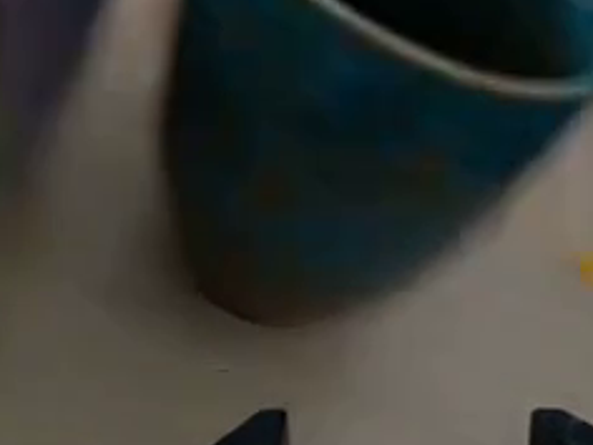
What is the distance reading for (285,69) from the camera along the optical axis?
0.17 m

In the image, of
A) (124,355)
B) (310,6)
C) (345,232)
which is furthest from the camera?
(124,355)

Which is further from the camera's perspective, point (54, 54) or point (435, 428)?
point (435, 428)

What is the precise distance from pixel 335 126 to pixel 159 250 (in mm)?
96

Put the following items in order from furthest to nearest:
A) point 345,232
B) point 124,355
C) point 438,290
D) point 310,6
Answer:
point 438,290 > point 124,355 > point 345,232 > point 310,6

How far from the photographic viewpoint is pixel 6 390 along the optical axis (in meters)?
0.20

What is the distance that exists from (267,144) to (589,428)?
4.03 inches

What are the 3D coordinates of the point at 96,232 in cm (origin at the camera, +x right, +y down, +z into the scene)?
(-5.8, 0.3, 24.1)

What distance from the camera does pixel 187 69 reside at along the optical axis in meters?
0.19

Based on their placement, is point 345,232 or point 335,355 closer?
point 345,232

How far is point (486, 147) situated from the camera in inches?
6.52

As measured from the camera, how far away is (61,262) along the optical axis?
230 mm

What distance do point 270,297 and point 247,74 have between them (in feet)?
0.23

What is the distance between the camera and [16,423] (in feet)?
0.64

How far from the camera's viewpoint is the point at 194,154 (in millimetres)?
199

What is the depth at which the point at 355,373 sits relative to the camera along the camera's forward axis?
0.24 metres

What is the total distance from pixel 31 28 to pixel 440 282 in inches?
6.19

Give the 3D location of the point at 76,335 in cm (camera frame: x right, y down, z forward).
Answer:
(-5.8, 3.0, 21.7)

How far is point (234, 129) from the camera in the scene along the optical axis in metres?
0.18

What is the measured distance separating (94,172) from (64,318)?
54mm

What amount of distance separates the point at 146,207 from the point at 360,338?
0.08 meters

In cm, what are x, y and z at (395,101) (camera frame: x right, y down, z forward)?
(1.9, -2.3, 15.8)
